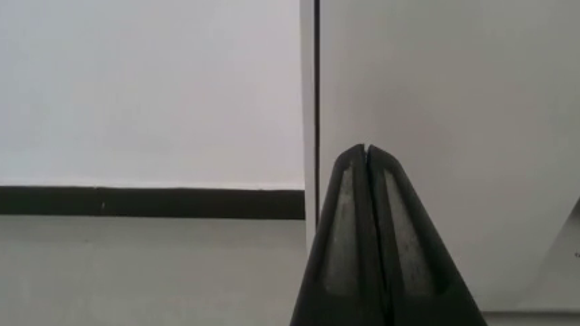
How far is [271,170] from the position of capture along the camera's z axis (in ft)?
2.203

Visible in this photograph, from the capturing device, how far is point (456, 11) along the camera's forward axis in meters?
0.249

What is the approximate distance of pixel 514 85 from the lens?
0.279 m

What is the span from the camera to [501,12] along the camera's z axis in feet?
0.817

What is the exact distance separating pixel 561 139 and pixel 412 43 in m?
0.143

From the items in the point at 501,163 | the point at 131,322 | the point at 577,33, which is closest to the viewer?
the point at 577,33

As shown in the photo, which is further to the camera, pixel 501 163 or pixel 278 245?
pixel 278 245

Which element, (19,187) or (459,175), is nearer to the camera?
(459,175)

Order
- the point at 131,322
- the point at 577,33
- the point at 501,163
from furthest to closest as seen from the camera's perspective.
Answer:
the point at 131,322 → the point at 501,163 → the point at 577,33

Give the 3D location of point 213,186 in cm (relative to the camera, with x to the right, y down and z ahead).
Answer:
(-11.6, 3.7, 70.1)

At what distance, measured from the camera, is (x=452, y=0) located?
0.245 meters

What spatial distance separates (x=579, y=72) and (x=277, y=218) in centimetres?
51.8

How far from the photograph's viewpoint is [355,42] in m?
0.263

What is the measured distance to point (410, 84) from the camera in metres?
0.281

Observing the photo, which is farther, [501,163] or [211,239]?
[211,239]

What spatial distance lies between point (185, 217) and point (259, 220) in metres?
0.120

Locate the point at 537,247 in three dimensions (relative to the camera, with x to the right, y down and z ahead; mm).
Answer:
(229, 78, 391)

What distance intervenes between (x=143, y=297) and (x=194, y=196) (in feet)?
0.539

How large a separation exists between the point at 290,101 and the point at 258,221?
0.752ft

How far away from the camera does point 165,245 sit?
0.705 meters

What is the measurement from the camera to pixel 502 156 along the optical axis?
0.320m

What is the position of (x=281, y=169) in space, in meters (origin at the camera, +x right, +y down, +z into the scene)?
(-0.012, 0.009, 0.670)

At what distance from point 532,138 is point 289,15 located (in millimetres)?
311
